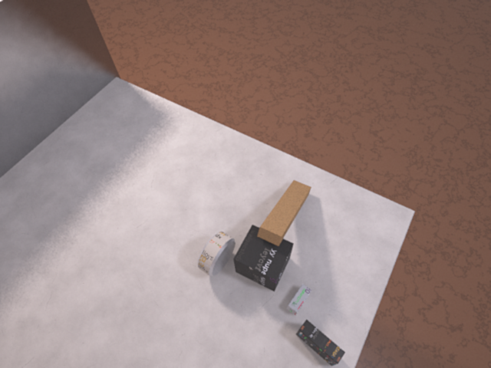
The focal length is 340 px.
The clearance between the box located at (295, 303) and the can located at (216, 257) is 147 mm.
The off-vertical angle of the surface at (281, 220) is 63°.
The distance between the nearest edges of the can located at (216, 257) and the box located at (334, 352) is 183 mm.
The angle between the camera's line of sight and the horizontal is 58°.
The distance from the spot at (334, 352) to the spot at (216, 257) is 252 mm.
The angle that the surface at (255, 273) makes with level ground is 89°.
